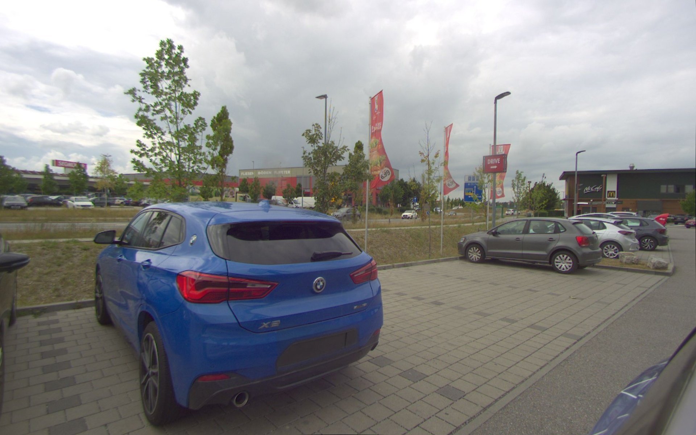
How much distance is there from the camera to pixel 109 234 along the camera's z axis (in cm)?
393

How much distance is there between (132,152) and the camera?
390 inches

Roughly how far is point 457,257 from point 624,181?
7631 centimetres

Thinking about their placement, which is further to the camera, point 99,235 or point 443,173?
point 443,173

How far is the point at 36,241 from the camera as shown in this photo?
37.3 feet

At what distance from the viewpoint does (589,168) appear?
70.1 meters

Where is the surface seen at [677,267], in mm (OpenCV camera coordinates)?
(9301, 1451, 10008)

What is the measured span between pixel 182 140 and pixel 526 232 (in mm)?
10260

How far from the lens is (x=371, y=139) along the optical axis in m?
16.2

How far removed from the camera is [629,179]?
68574 mm

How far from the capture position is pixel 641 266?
391 inches

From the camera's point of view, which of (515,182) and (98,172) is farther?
(98,172)

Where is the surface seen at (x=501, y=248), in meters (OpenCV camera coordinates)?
(4.68, 0.99, 10.65)

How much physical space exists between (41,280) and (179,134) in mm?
5537

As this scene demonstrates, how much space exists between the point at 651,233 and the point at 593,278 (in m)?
10.7

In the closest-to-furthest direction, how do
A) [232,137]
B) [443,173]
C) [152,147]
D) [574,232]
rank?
[574,232] < [152,147] < [232,137] < [443,173]

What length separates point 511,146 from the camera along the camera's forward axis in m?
26.5

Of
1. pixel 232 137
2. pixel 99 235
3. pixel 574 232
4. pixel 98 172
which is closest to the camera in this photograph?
pixel 99 235

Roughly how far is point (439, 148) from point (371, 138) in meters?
4.60

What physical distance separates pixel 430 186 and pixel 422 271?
10.2 m

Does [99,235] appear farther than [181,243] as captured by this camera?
Yes

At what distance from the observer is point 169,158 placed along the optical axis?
31.6ft

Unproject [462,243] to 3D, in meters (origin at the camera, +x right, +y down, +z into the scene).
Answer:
(3.85, 0.95, 11.66)
